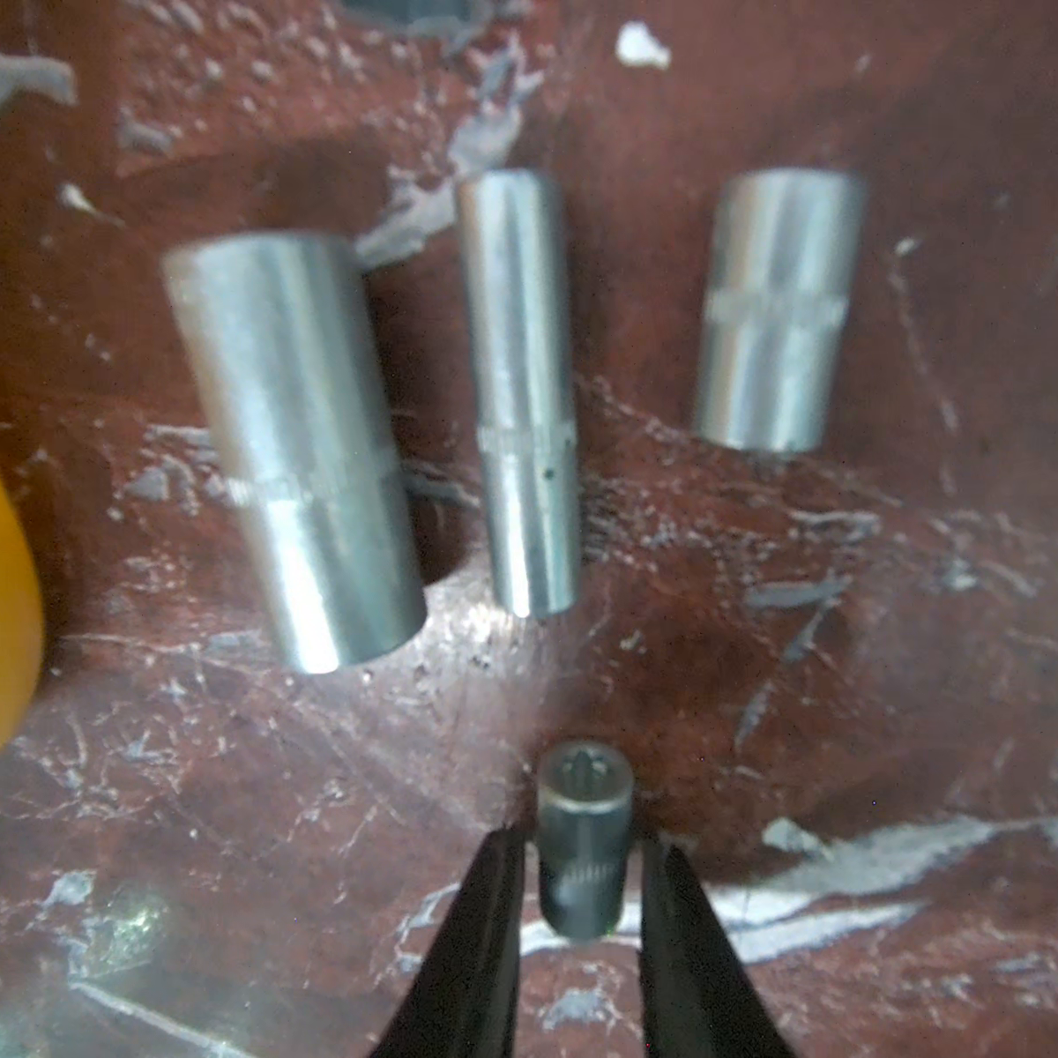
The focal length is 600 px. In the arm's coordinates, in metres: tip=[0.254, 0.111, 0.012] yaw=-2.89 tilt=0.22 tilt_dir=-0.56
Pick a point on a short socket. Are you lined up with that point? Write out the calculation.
Short socket: pixel (586, 784)
Spot straight below the gripper: (579, 860)
Offset right in the image ≈ 0.001 m
Offset up in the image ≈ 0.017 m
Image right, in the arm's axes = (cos(yaw), sin(yaw)) = (cos(-2.89), sin(-2.89)) = (-0.969, -0.249)
Image up, in the arm's axes = (-sin(yaw), cos(yaw)) = (0.249, -0.969)
Move = offset right × image right + offset up × image up = 0.001 × (-0.969, -0.249) + 0.017 × (0.249, -0.969) = (0.003, -0.017) m
New position = tip + move = (0.254, 0.111) + (0.003, -0.017) = (0.257, 0.094) m
Distance to move = √(0.003² + (-0.017)²) = 0.017 m
Lined up (within 0.02 m)? 0.017 < 0.02, so yes
